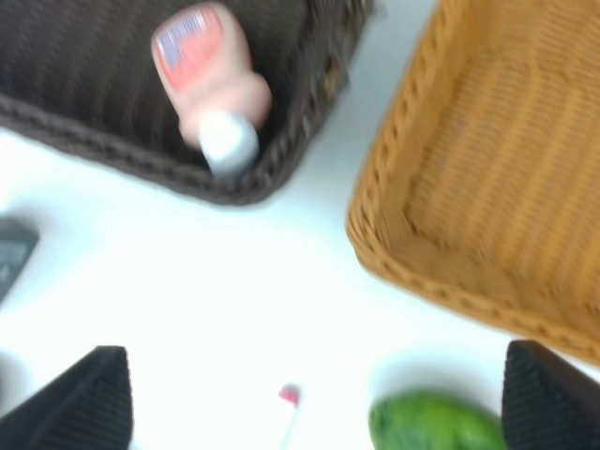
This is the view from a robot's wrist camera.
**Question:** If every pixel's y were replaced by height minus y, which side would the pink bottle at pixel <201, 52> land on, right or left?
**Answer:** left

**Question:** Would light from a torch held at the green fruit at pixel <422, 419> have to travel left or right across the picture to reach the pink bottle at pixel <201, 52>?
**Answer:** left

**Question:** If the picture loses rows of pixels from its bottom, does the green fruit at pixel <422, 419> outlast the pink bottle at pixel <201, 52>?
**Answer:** no

